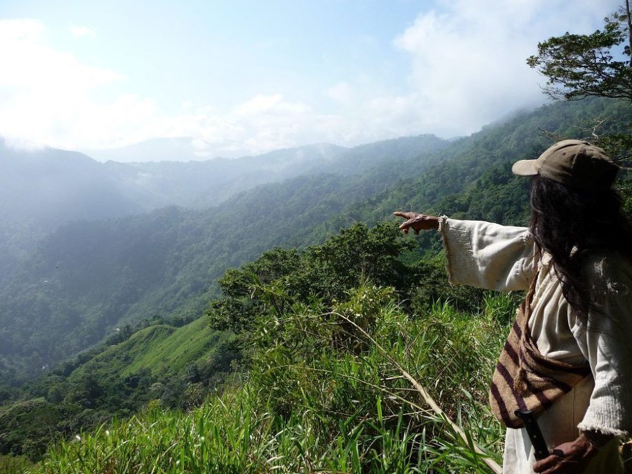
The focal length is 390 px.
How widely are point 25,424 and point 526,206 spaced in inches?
1605

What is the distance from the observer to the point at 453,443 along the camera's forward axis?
1.81 meters

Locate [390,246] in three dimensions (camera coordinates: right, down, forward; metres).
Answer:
(3.52, 0.46, 18.58)

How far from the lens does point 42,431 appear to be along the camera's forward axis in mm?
14805

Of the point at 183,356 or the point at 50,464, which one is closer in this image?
the point at 50,464

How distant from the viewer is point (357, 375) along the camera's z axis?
219 centimetres

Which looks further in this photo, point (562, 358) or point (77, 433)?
point (77, 433)

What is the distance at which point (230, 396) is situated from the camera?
2713 millimetres

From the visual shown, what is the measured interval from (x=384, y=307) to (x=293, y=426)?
130 centimetres

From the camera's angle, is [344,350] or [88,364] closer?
[344,350]

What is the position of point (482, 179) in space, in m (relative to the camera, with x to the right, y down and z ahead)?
(25.06, -8.63, 59.09)

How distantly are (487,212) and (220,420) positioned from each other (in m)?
48.7

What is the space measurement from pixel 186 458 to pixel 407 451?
3.70 ft

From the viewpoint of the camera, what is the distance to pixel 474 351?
8.16 feet

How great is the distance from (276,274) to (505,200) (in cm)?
3548

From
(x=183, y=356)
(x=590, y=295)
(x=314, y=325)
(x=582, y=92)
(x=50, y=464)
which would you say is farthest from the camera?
(x=183, y=356)

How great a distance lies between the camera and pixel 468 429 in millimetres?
1685

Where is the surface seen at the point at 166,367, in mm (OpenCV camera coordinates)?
(-17318, 15120, 45406)

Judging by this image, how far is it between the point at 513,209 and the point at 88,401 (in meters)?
45.3

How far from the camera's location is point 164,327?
58969mm

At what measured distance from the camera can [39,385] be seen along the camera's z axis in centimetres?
4816

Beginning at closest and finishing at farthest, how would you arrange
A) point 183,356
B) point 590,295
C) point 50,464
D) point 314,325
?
point 590,295
point 50,464
point 314,325
point 183,356

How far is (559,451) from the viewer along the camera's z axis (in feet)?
3.46
